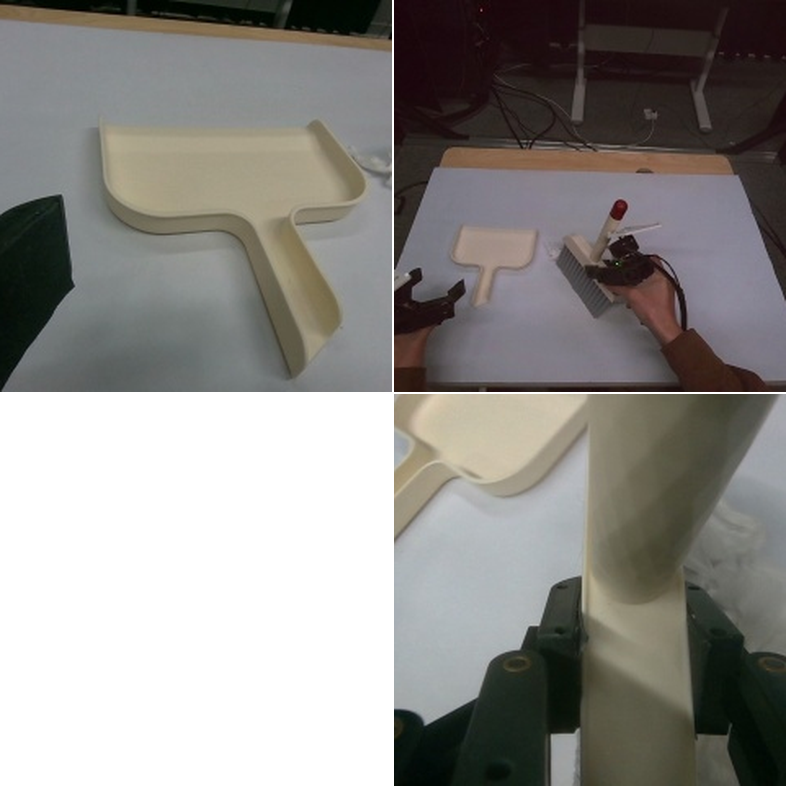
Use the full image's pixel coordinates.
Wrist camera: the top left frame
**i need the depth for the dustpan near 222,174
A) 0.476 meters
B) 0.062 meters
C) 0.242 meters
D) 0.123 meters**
C

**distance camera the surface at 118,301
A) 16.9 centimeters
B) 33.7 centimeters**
A

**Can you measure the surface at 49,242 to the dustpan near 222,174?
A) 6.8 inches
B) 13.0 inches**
A

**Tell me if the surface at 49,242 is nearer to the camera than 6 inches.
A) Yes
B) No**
A

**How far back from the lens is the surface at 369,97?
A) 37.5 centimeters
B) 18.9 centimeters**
A

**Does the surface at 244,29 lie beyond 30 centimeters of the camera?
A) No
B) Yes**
B

